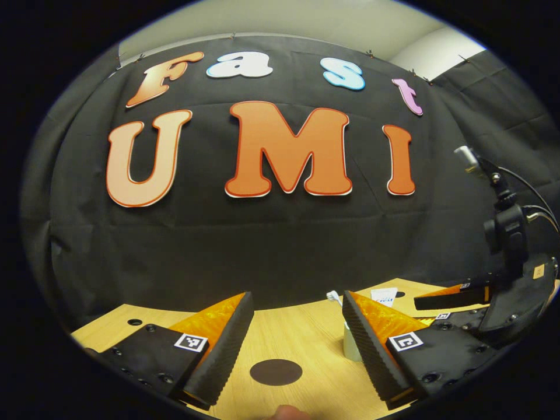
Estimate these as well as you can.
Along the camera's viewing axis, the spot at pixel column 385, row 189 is 61 centimetres out.
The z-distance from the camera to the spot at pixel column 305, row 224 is 54 centimetres.
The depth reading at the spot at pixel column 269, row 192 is 51 centimetres.
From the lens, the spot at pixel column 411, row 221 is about 65 centimetres away.
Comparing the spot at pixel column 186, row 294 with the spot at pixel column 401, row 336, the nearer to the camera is the spot at pixel column 401, row 336.
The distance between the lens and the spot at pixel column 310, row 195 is 54 centimetres.
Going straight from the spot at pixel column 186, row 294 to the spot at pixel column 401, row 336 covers 59 centimetres.
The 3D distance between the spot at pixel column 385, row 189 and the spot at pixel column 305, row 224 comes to 35 centimetres.
